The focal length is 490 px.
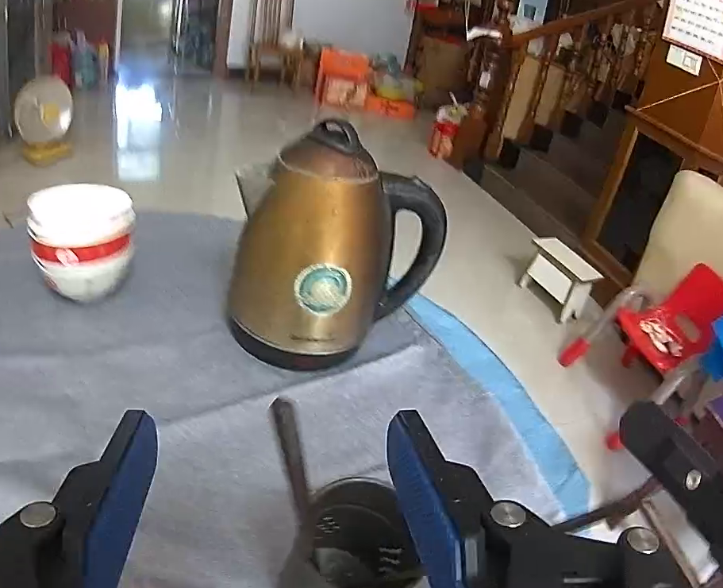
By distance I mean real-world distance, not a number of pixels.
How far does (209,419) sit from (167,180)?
2.04 m

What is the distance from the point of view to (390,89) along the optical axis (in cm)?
405.7

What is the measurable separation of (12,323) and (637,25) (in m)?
4.11

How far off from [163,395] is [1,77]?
2.59 meters

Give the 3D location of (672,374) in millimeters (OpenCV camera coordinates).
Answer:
(952, 232, 1241)

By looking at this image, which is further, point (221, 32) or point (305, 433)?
point (221, 32)

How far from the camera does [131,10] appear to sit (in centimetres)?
364.0

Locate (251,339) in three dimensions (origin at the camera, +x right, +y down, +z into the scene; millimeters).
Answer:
(-108, 46, 475)

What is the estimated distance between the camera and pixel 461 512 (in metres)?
0.09

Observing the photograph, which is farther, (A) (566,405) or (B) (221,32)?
(B) (221,32)

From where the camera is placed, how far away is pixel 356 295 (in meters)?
0.46

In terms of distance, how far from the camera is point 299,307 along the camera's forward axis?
0.44 metres

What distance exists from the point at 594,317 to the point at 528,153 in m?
1.33

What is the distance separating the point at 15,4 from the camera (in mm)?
1835

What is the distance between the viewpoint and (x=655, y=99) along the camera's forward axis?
171.2cm

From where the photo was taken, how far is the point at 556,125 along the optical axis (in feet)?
10.29

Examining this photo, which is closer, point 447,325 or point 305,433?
point 305,433
